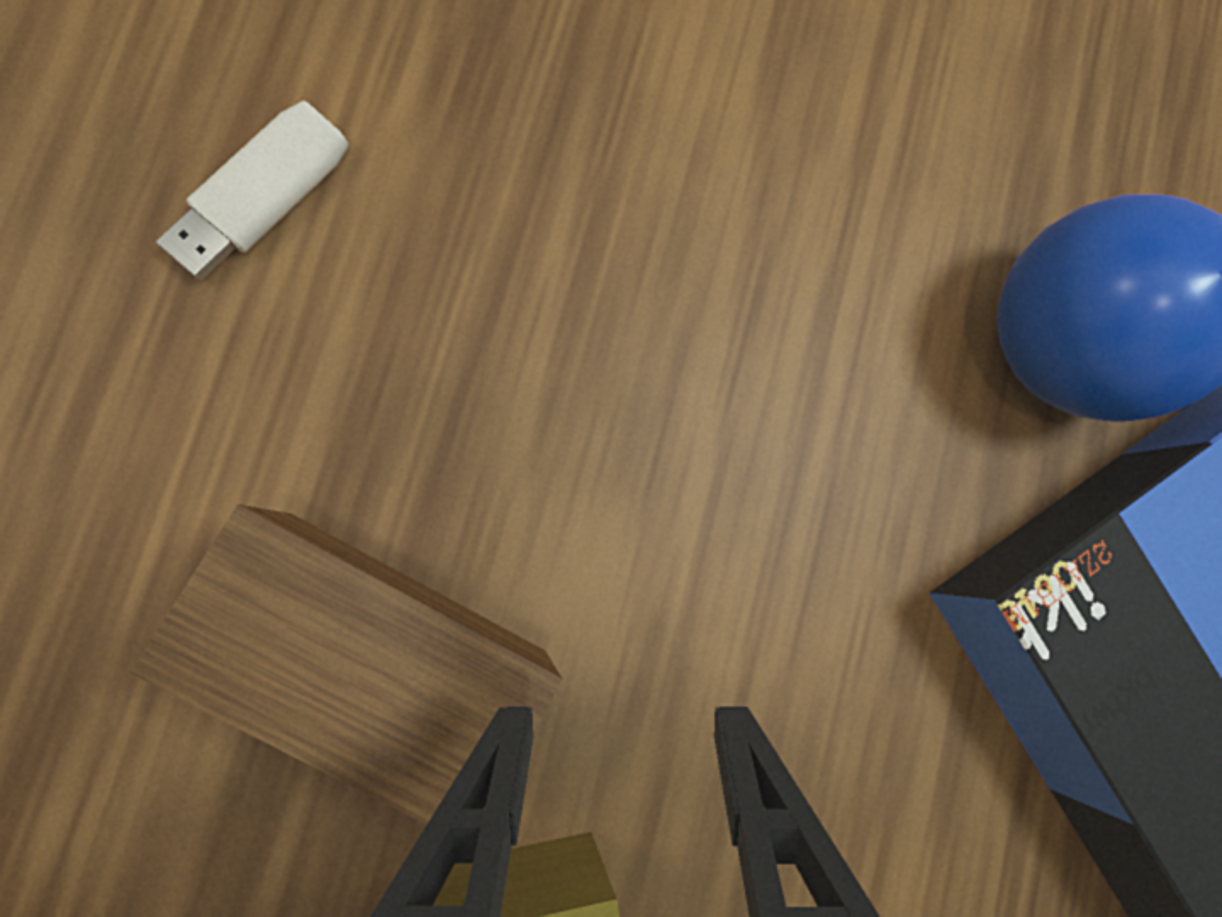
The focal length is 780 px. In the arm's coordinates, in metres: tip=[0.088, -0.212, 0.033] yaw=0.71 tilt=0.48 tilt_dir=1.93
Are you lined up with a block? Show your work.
Block: at (340, 659)
Where the gripper would land: (574, 660)
Offset right in the picture ≈ -0.049 m
Offset up in the picture ≈ 0.007 m
Picture right, in the arm's axes = (cos(yaw), sin(yaw)) = (cos(0.71), sin(0.71)) = (0.758, 0.652)
Picture up, in the arm's axes = (-sin(yaw), cos(yaw)) = (-0.652, 0.758)
Move = offset right × picture right + offset up × picture up = -0.049 × (0.758, 0.652) + 0.007 × (-0.652, 0.758) = (-0.042, -0.027) m
Goal = tip + move = (0.088, -0.212) + (-0.042, -0.027) = (0.046, -0.239) m
Length of the move = √((-0.042)² + (-0.027)²) = 0.050 m
Lined up (within 0.02 m)? 0.050 ≥ 0.02, so no
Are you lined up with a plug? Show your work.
Plug: at (255, 189)
Where the gripper would land: (574, 660)
Offset right in the picture ≈ -0.079 m
Offset up in the picture ≈ 0.114 m
Picture right, in the arm's axes = (cos(yaw), sin(yaw)) = (cos(0.71), sin(0.71)) = (0.758, 0.652)
Picture up, in the arm's axes = (-sin(yaw), cos(yaw)) = (-0.652, 0.758)
Move = offset right × picture right + offset up × picture up = -0.079 × (0.758, 0.652) + 0.114 × (-0.652, 0.758) = (-0.134, 0.035) m
Goal = tip + move = (0.088, -0.212) + (-0.134, 0.035) = (-0.046, -0.177) m
Length of the move = √((-0.134)² + 0.035²) = 0.138 m
Lined up (within 0.02 m)? 0.138 ≥ 0.02, so no
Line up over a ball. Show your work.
Ball: at (1119, 309)
Where the gripper would land: (574, 660)
Offset right in the picture ≈ 0.117 m
Offset up in the picture ≈ 0.081 m
Picture right, in the arm's axes = (cos(yaw), sin(yaw)) = (cos(0.71), sin(0.71)) = (0.758, 0.652)
Picture up, in the arm's axes = (-sin(yaw), cos(yaw)) = (-0.652, 0.758)
Move = offset right × picture right + offset up × picture up = 0.117 × (0.758, 0.652) + 0.081 × (-0.652, 0.758) = (0.036, 0.138) m
Goal = tip + move = (0.088, -0.212) + (0.036, 0.138) = (0.124, -0.074) m
Length of the move = √(0.036² + 0.138²) = 0.143 m
Lined up to begin with (within 0.02 m)? 0.143 ≥ 0.02, so no
